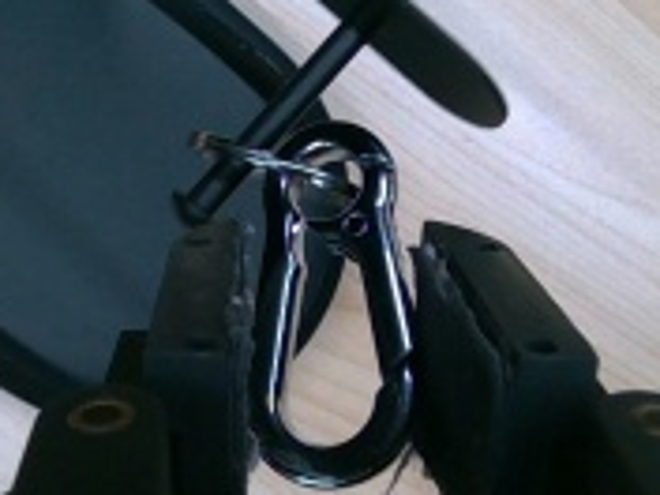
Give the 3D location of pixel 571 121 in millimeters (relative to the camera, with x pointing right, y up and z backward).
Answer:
(95, 50, -333)

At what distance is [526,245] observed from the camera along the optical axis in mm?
333

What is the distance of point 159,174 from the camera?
306 mm

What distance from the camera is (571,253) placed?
0.335 meters

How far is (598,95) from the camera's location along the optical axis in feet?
1.095

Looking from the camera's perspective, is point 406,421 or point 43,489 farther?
point 406,421

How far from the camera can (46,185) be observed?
300mm

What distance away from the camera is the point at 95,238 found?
304 mm

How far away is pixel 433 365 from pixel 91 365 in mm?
237

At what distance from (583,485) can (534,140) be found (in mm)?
268

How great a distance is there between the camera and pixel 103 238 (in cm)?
30.4

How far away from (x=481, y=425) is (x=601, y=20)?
0.289m

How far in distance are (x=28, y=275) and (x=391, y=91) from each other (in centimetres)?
15.6

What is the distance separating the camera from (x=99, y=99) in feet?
0.990

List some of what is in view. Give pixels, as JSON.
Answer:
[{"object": "end peg", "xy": [279, 125]}, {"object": "carabiner", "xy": [324, 455]}]

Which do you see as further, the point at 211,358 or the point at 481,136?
the point at 481,136

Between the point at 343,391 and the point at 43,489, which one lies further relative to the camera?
the point at 343,391

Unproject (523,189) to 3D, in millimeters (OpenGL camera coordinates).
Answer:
(76, 23, -331)
